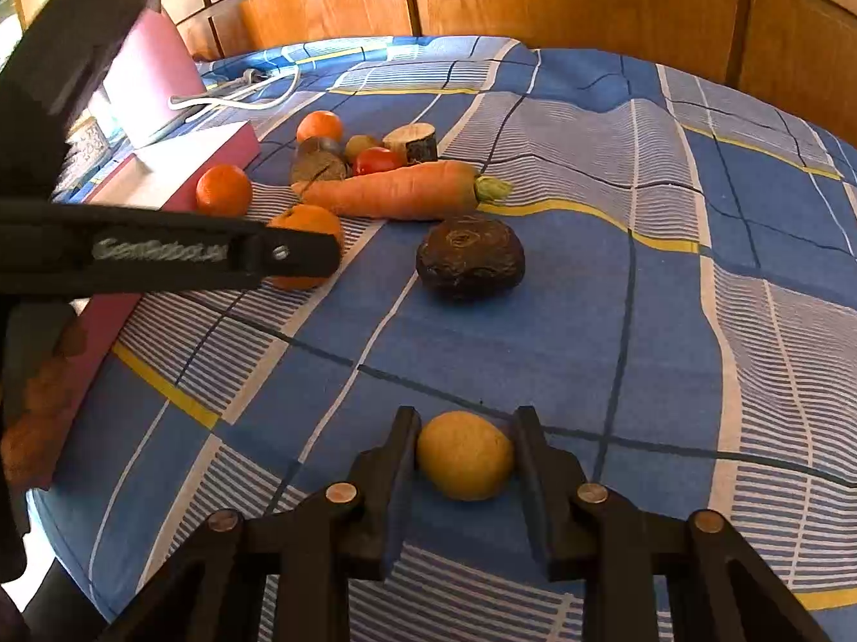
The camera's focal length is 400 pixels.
The small yellow fruit measures 2.8cm across.
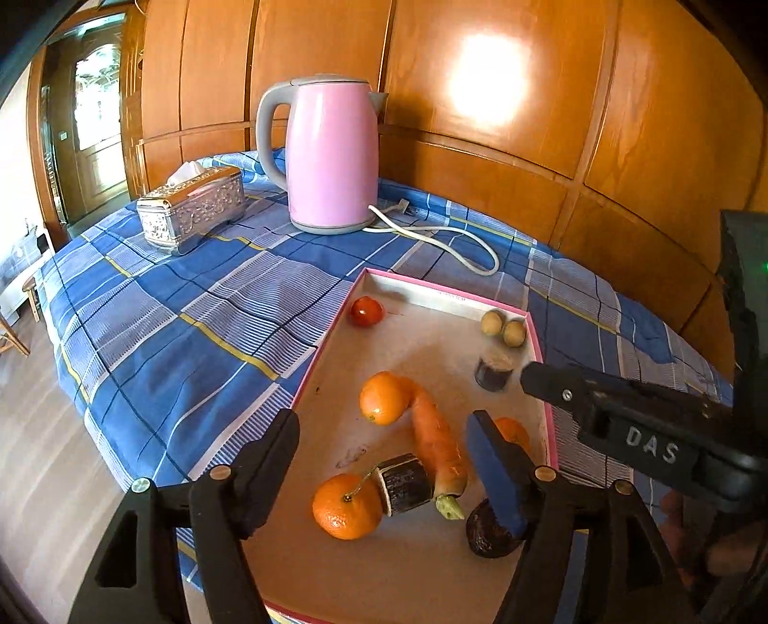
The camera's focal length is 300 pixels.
The orange measures 3.5cm across.
